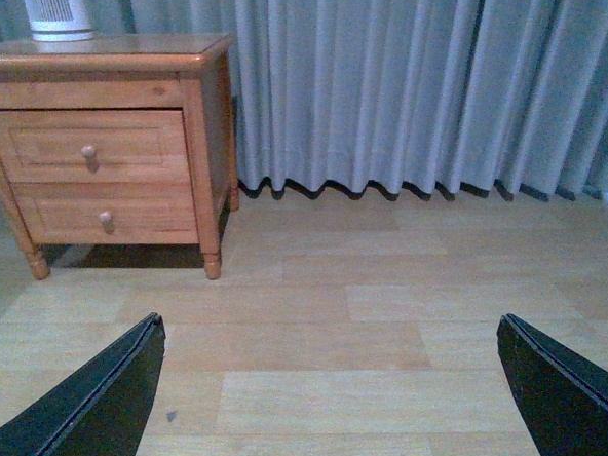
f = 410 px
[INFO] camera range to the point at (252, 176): 51.8 inches
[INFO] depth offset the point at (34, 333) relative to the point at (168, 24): -11.3 inches
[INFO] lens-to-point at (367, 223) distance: 48.8 inches
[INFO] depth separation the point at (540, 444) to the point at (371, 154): 48.0 inches
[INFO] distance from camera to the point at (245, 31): 43.0 inches
